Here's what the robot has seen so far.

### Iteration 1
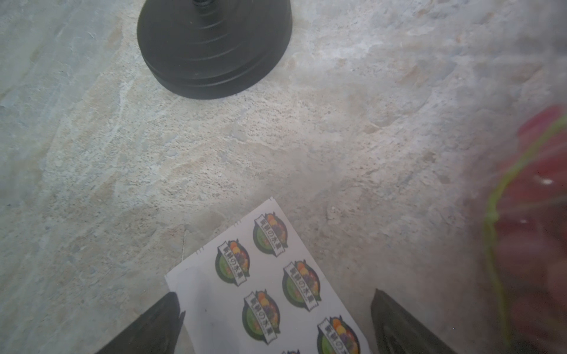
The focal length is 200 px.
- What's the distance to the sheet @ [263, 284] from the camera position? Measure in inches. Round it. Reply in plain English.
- Around 4 inches.

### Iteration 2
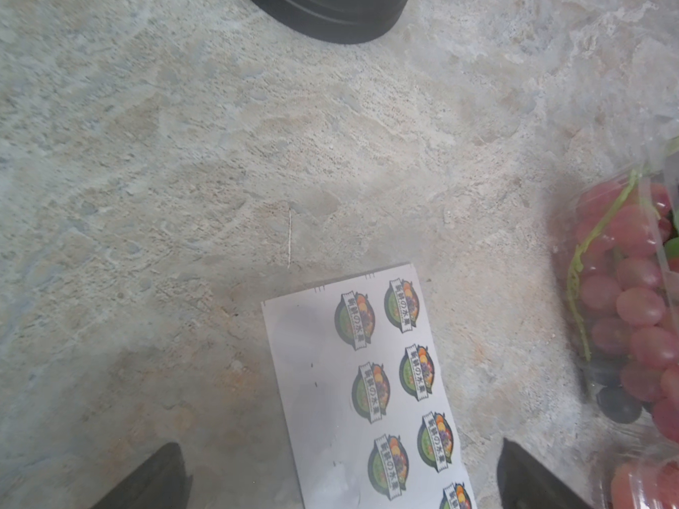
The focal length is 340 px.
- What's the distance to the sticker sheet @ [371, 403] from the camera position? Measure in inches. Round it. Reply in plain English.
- About 5 inches from the camera.
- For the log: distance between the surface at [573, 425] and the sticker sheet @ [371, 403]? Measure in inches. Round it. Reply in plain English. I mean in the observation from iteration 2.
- That's roughly 5 inches.

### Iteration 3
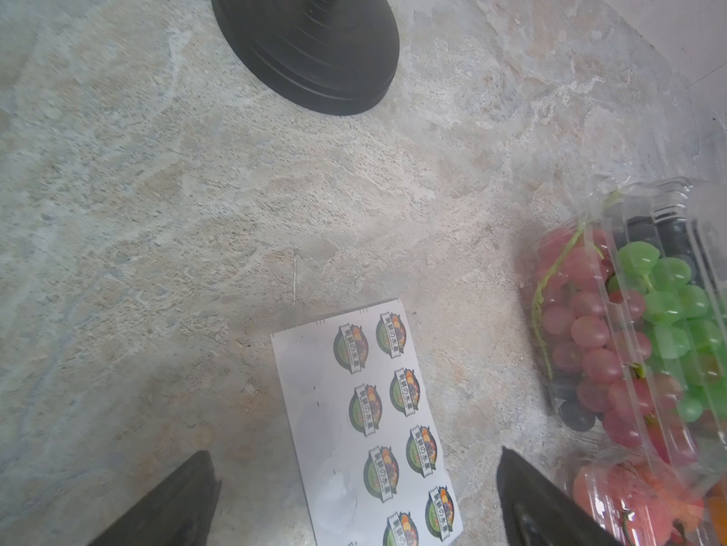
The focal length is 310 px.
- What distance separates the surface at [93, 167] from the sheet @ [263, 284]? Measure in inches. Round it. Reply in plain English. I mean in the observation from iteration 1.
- approx 5 inches
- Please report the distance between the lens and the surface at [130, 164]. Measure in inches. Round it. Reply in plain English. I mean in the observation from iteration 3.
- Depth: 5 inches.
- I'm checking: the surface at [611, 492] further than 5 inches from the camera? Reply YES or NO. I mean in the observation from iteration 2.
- YES.
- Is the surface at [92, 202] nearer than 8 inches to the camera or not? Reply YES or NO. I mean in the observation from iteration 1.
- YES.
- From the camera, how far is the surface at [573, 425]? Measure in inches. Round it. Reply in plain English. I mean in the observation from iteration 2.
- The camera is 7 inches from the surface at [573, 425].
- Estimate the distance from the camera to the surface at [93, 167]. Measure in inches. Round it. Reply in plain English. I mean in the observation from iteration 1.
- Depth: 5 inches.
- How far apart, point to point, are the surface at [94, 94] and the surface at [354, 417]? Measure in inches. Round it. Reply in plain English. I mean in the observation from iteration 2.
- Estimated: 6 inches.
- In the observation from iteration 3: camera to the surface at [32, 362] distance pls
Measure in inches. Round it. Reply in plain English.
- Approximately 4 inches.
